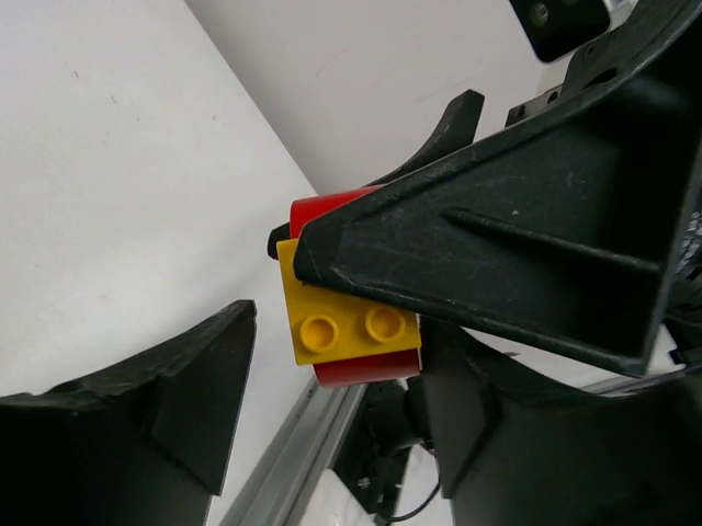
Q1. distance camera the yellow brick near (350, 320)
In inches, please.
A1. 4.2 in

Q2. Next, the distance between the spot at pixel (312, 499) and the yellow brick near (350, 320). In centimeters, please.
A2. 36.7 cm

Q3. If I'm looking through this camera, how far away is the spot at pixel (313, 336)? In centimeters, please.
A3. 10.8 cm

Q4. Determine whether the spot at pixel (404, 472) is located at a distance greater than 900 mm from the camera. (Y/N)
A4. N

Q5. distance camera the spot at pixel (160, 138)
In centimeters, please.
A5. 47.6 cm

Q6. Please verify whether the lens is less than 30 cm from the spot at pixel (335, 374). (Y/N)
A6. Y

